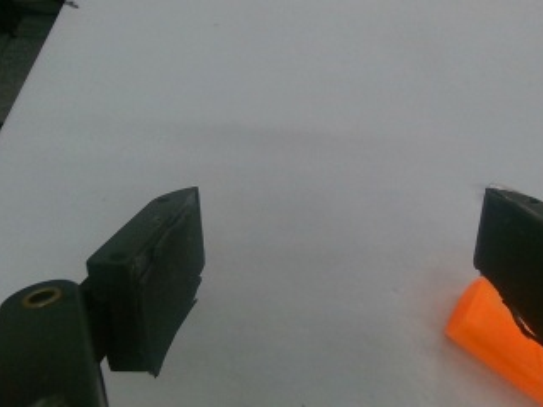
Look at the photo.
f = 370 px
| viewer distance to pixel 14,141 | 16.1 centimeters |
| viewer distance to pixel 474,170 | 16.9 centimeters |
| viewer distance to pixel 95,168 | 15.6 centimeters |
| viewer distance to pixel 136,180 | 15.4 centimeters |
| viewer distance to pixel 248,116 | 17.5 centimeters |
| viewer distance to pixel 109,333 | 6.7 centimeters |
